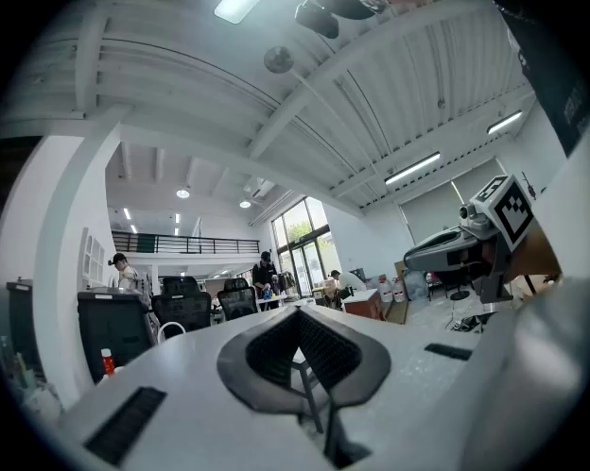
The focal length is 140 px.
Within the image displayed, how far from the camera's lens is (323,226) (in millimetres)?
5769

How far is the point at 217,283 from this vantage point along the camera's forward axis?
6574mm

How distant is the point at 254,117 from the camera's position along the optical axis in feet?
4.024

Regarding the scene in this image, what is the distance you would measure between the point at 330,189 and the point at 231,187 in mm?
5420

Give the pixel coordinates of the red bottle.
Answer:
(107, 361)

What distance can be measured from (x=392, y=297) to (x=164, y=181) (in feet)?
31.817

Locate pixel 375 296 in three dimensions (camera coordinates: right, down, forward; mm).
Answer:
(1330, 1012, 2065)

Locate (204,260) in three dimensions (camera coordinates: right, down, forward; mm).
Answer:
(-3973, 1082, 5640)

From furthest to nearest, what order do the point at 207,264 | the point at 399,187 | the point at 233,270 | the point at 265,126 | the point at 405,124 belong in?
the point at 233,270 → the point at 207,264 → the point at 399,187 → the point at 405,124 → the point at 265,126

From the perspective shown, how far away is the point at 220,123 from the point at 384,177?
10.190ft

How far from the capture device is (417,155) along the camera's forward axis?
2.070 metres

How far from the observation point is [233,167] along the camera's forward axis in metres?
1.533

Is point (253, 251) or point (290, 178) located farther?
point (253, 251)

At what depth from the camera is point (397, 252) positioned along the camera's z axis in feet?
12.025

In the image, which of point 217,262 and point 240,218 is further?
point 240,218

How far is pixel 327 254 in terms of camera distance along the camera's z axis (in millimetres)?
5650

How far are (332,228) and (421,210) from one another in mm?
2990

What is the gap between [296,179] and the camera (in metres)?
2.100
